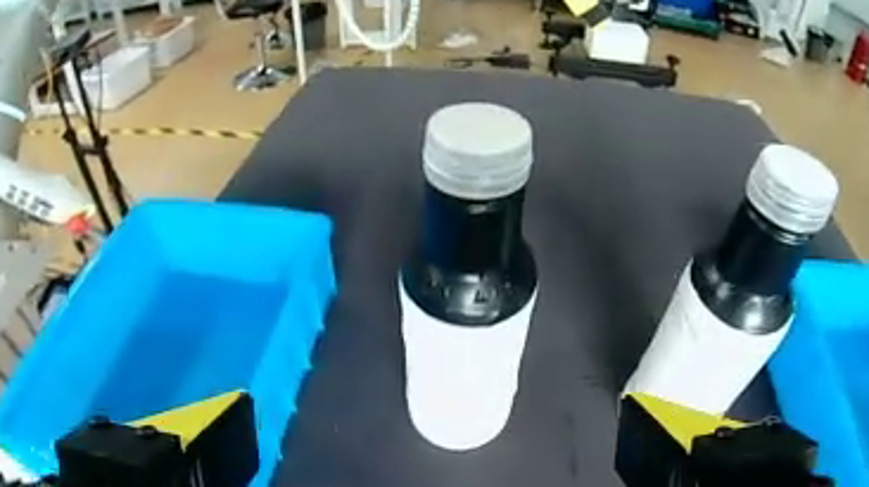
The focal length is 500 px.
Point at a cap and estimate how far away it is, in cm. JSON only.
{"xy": [478, 146], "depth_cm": 16.9}
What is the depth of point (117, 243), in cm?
30.3
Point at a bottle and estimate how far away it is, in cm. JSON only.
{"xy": [727, 321], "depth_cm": 20.2}
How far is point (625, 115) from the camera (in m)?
0.625
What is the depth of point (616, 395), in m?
0.313
